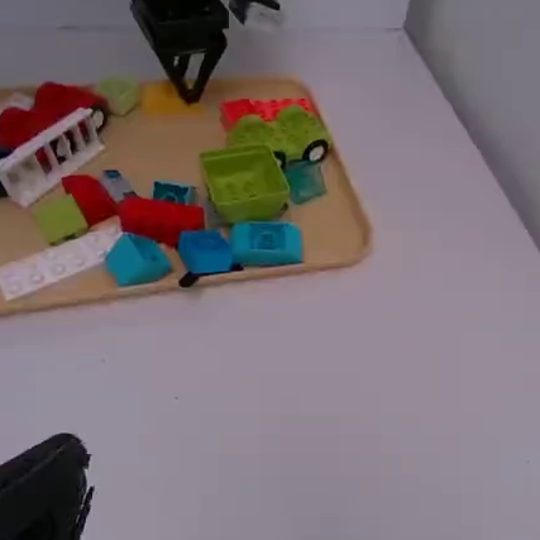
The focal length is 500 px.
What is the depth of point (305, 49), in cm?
63.0
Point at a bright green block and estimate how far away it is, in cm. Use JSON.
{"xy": [60, 220], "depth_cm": 39.0}
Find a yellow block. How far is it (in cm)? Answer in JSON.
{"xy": [161, 100], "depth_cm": 50.7}
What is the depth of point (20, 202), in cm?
41.2
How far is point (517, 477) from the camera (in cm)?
34.5
